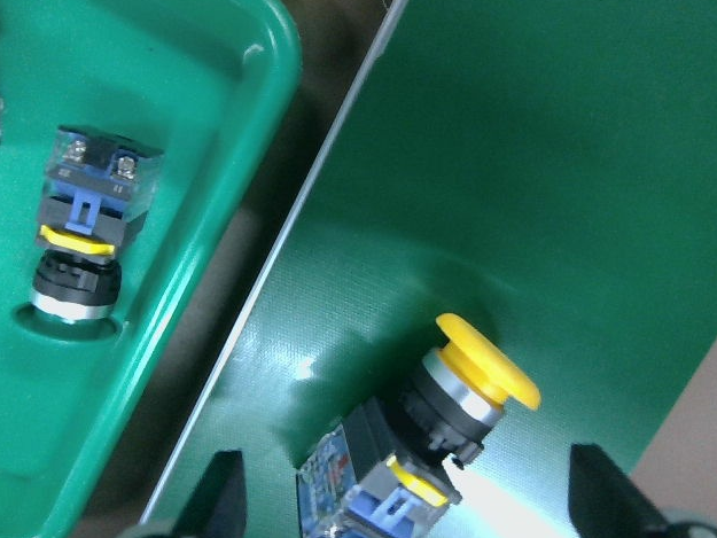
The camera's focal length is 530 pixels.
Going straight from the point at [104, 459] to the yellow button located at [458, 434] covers 15.0 cm.
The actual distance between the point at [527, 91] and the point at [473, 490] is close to 13.8 cm.
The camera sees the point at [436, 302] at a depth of 17.3 cm.
